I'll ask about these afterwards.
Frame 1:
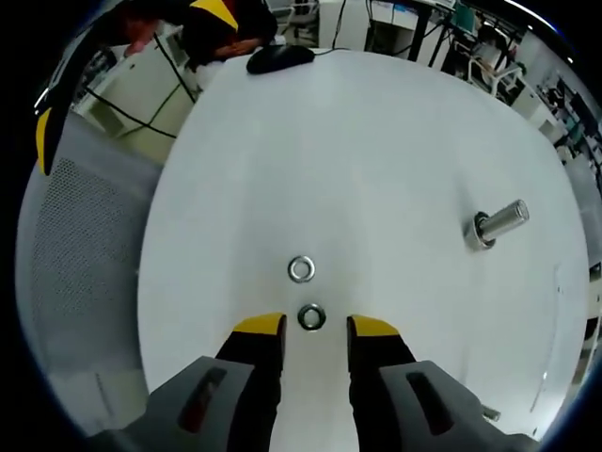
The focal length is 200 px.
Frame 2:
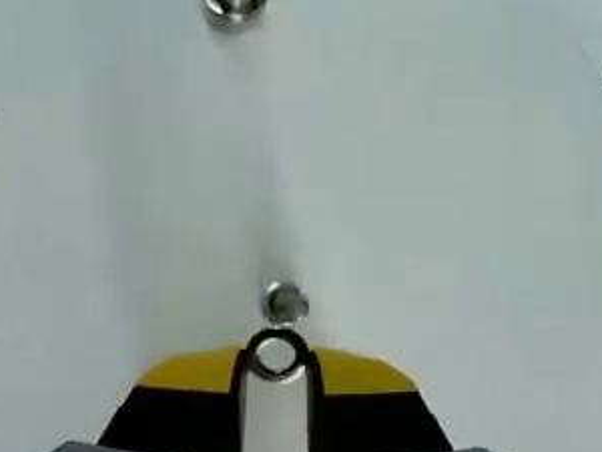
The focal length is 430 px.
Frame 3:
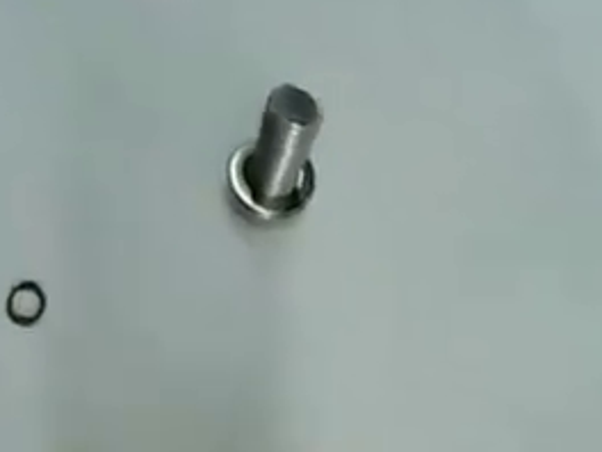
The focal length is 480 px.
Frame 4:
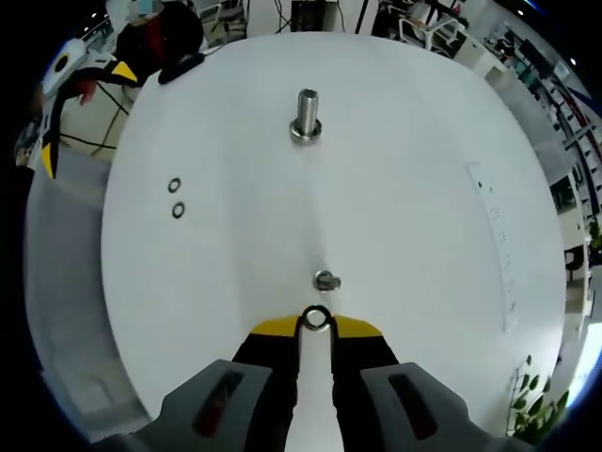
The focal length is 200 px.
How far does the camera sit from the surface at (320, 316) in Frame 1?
12.9 cm
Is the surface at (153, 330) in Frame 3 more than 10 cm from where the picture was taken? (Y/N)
Y
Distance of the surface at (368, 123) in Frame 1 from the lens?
18.8 cm
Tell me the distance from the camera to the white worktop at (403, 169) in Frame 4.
21.8 cm
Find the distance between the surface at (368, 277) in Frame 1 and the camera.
13.8 cm
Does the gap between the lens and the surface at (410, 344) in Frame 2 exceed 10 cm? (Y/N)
Y
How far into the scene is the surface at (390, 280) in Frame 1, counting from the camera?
13.6 cm
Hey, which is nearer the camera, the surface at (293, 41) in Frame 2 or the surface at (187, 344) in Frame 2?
the surface at (187, 344) in Frame 2
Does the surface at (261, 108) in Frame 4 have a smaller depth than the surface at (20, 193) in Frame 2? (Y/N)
N
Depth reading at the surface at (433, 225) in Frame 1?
15.0 cm
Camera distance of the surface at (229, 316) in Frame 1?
12.9 cm
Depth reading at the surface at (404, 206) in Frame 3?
23.0 cm
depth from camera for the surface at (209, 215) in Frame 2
20.1 cm
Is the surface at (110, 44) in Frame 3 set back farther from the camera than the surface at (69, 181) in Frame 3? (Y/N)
Y
